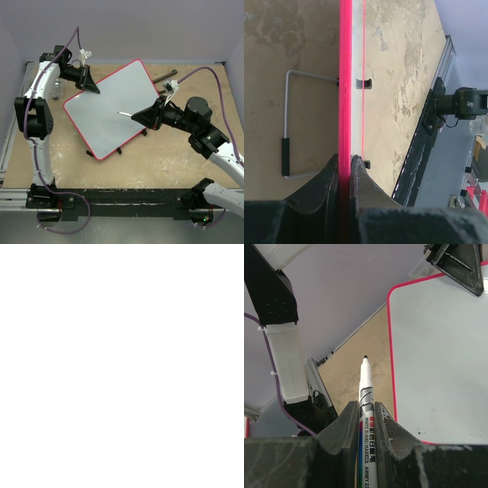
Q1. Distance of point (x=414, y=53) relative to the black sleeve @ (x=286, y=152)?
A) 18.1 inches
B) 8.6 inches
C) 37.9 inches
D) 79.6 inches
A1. A

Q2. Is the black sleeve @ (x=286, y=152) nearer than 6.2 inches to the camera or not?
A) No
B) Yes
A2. A

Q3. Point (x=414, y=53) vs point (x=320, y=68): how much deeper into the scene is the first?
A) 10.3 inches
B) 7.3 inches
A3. A

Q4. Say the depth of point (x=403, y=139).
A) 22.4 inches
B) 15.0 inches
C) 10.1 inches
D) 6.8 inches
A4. A

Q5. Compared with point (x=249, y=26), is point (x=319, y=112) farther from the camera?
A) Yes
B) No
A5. A

